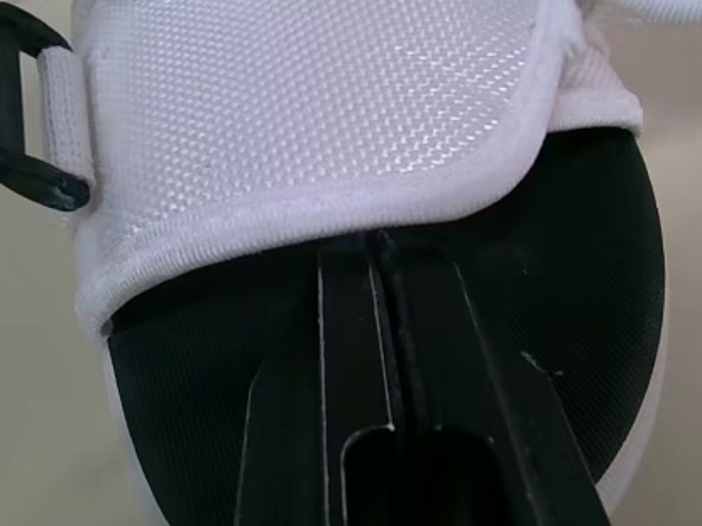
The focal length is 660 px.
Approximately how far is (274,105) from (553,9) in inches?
1.86

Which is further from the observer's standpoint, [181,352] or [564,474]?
[181,352]

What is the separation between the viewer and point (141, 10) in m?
0.11

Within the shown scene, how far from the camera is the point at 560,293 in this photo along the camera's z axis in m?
0.10

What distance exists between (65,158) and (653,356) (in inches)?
3.71

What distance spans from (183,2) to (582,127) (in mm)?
70

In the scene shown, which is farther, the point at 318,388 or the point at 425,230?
the point at 425,230

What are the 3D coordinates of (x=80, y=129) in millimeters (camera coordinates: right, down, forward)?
(-44, -22, 105)

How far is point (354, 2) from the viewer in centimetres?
10.2

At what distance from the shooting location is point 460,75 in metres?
0.10

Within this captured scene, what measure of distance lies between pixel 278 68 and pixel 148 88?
0.02 metres

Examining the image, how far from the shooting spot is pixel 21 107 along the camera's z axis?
104mm

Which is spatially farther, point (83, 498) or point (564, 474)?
point (83, 498)

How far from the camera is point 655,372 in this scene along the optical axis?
3.89 inches

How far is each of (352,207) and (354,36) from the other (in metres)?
0.03

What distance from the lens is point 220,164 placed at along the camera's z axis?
9.5 centimetres

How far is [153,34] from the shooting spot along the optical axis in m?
0.11

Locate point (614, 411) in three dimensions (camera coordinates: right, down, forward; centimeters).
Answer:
(3.5, 2.0, 9.2)

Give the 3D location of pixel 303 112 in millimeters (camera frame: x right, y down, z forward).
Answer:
(-7, -22, 95)

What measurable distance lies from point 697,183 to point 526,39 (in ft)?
0.15

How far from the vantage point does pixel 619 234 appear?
0.336ft
